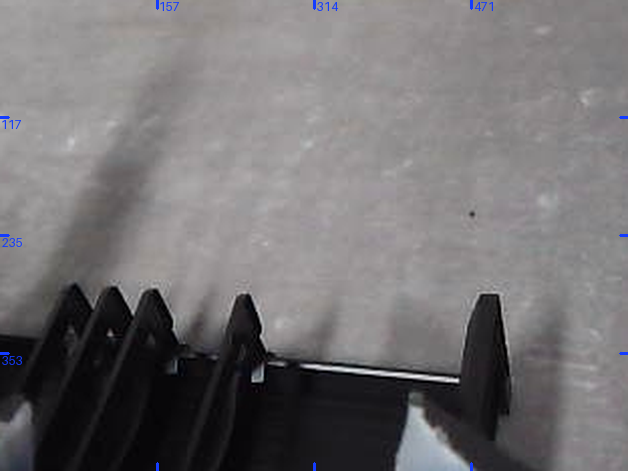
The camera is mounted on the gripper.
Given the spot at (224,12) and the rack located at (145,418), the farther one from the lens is the spot at (224,12).
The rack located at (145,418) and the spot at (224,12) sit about 37.1 centimeters from each other.
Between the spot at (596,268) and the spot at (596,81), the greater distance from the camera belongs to the spot at (596,81).
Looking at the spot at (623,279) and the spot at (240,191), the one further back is the spot at (240,191).
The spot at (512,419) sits 43.2 centimeters from the camera.
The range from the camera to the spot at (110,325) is 42.9 centimeters.
